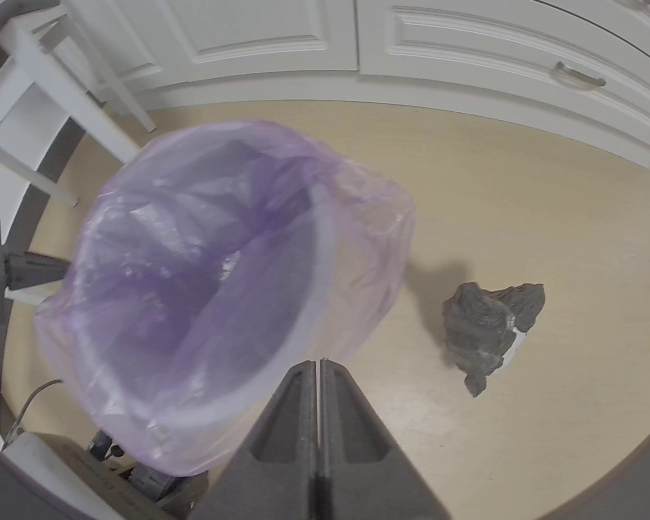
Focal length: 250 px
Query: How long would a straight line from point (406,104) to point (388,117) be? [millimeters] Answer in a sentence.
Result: The straight-line distance between point (406,104) and point (388,117) is 51 millimeters.
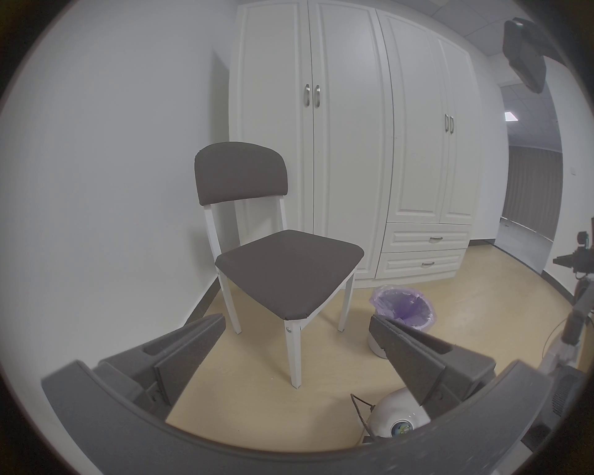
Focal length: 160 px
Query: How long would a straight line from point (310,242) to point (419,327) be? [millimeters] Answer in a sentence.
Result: The straight-line distance between point (310,242) and point (419,327) is 483 millimeters.
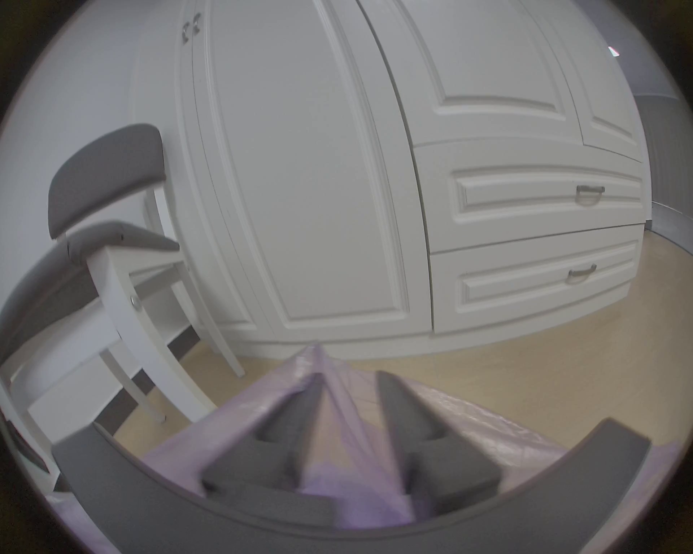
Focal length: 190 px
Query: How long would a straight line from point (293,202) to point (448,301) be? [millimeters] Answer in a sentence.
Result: The straight-line distance between point (293,202) and point (448,301) is 359 millimeters.
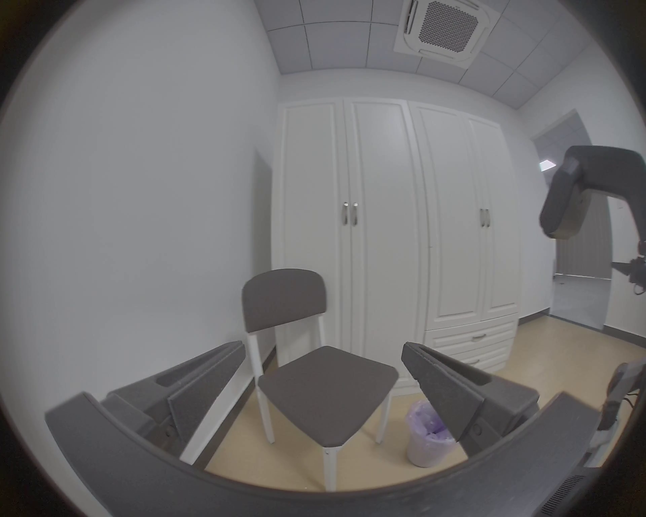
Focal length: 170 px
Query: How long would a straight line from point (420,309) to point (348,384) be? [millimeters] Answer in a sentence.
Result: The straight-line distance between point (420,309) and point (348,384) is 548 millimeters.
